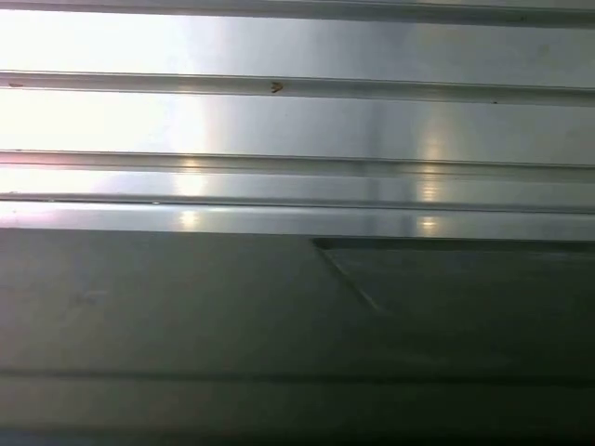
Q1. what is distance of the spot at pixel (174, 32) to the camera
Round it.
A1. roughly 19 cm

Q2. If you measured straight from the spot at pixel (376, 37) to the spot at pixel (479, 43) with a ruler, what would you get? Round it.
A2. roughly 5 cm

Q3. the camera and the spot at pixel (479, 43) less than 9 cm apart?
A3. no

